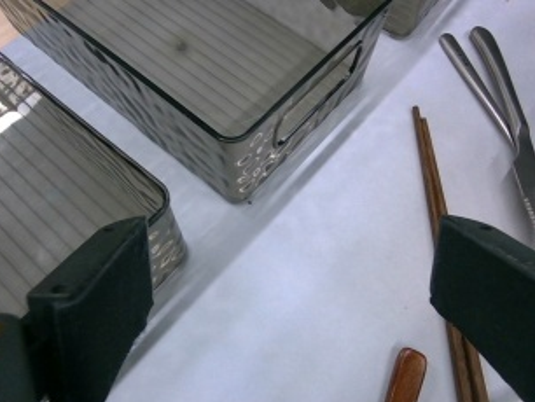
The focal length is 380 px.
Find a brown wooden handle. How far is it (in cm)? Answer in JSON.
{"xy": [409, 366], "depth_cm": 20.9}
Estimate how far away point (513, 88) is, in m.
0.288
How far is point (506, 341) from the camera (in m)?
0.076
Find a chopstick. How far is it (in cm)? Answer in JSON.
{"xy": [467, 392], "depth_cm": 20.8}
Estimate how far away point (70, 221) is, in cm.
24.3
